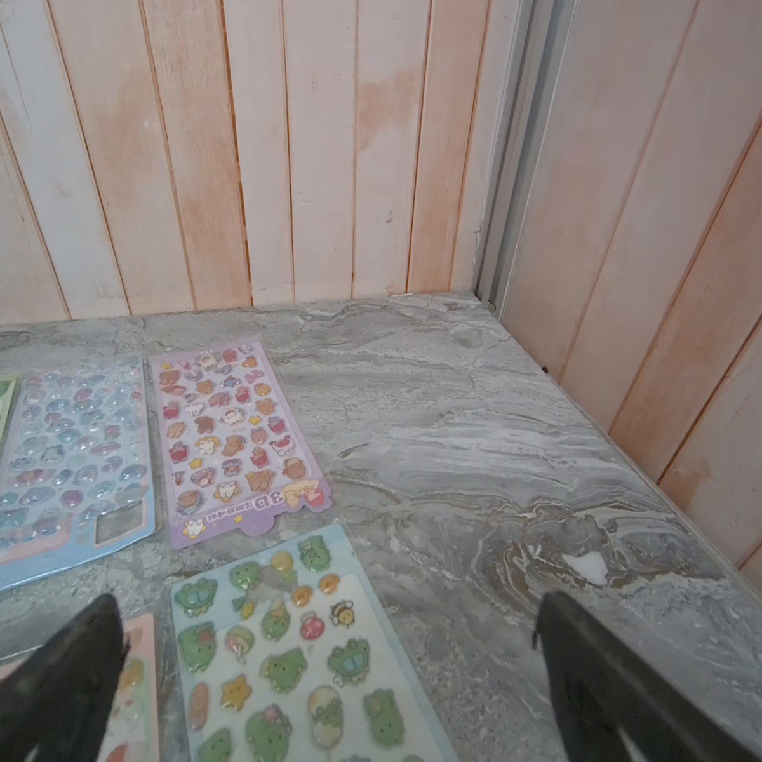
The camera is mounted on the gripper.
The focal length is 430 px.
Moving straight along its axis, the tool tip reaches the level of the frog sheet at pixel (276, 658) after 57 millimetres.
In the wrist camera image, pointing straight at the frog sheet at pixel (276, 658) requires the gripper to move down.
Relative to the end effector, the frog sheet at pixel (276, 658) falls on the left.
